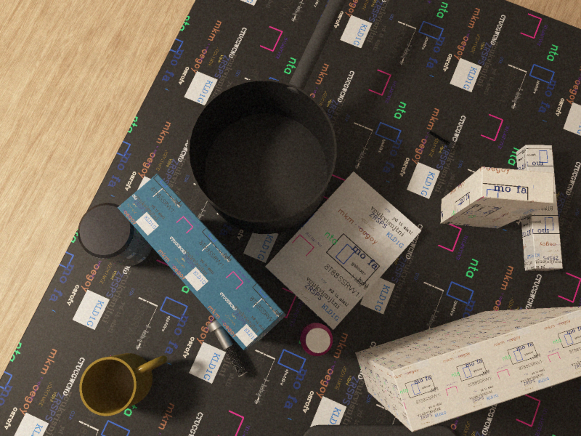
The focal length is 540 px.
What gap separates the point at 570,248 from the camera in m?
0.814

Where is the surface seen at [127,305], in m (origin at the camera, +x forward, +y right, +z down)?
(0.799, -0.240, 0.129)

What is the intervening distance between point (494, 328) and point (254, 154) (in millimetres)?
437

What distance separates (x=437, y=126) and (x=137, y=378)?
22.60 inches

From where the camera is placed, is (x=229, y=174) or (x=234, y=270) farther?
(x=229, y=174)

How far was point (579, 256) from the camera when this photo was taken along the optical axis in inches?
31.97

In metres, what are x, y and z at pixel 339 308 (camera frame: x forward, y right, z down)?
(0.782, 0.071, 0.130)

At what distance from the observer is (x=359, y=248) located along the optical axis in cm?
79.8

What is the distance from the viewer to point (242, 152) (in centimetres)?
83.8

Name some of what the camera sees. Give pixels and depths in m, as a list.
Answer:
- bolt (227, 346): 0.768 m
- pot (266, 146): 0.840 m
- can (112, 236): 0.707 m
- mug (117, 382): 0.775 m

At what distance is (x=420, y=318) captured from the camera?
31.31 inches

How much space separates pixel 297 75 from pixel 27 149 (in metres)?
1.089

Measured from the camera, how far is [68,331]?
0.792 m

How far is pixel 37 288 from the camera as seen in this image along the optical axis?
1458 millimetres

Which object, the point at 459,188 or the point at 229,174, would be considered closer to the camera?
the point at 459,188

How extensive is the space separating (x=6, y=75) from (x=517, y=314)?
152.8cm

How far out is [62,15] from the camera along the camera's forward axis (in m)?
1.607

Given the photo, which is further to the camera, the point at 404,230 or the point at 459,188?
the point at 404,230
